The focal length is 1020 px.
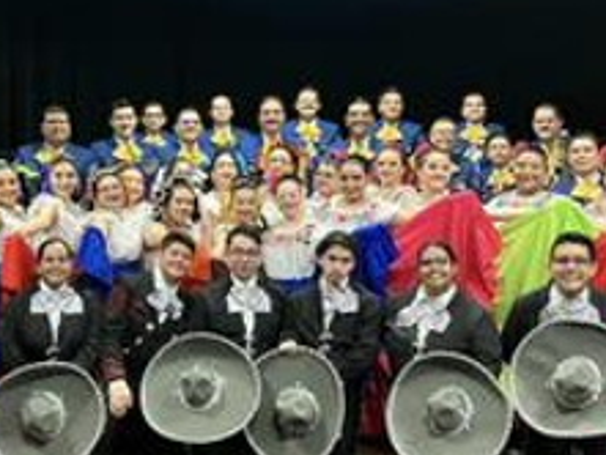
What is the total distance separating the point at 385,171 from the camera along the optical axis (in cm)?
519

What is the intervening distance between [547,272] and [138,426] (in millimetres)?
1935

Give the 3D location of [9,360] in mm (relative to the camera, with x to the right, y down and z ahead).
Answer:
(-1174, 535, 4001)

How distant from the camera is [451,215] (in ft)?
15.8

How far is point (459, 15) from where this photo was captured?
10964 mm

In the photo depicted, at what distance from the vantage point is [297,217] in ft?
15.4

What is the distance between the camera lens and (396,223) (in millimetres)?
4945

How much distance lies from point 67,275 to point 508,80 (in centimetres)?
781

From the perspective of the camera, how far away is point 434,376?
145 inches

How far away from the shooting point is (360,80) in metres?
10.9

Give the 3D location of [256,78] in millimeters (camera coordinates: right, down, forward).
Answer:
(-499, -1584, 10883)

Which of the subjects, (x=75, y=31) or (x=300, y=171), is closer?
(x=300, y=171)

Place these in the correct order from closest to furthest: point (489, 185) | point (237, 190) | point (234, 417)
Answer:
point (234, 417) < point (237, 190) < point (489, 185)

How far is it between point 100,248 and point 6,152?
683 cm

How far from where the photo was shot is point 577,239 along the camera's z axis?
3902mm

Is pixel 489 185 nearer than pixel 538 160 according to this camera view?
No

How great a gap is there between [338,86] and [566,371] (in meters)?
7.55

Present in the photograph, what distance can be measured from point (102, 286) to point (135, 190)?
21.2 inches

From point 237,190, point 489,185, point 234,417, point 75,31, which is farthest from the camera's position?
point 75,31

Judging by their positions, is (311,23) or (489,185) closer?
(489,185)

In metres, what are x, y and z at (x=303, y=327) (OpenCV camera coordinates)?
(0.00, 0.39, 4.06)

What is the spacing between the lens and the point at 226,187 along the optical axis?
16.9 ft

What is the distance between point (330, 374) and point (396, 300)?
0.52 meters
